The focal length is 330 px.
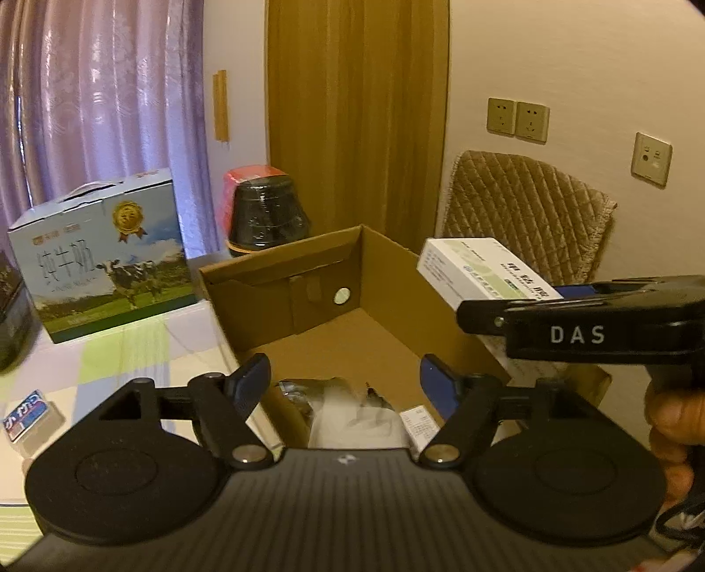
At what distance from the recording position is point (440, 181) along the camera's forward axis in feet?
2.978

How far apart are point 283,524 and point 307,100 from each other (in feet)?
2.276

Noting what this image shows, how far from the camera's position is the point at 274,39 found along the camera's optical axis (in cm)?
50.1

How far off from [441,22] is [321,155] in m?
0.521

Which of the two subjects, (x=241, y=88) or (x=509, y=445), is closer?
(x=509, y=445)

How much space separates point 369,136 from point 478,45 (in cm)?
39.7

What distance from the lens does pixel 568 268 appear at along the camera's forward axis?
56.5 cm

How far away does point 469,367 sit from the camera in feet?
1.067

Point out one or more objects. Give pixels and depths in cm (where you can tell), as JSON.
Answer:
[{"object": "open cardboard box", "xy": [378, 268], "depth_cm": 42.0}, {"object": "crumpled silvery-white packet", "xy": [347, 409]}, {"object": "desk", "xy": [132, 352], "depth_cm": 38.4}, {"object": "small blue-and-red pack", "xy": [27, 414]}]

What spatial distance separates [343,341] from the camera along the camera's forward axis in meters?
0.427

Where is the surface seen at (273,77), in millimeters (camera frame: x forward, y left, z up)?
(542, 142, 394)

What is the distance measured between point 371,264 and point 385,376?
0.146m

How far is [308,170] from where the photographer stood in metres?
0.678

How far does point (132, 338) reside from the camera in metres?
0.409

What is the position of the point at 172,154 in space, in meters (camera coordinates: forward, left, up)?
(1.146, 0.716, 0.514)

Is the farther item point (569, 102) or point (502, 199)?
point (502, 199)

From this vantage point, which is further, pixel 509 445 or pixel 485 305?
pixel 485 305

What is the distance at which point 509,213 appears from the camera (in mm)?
678
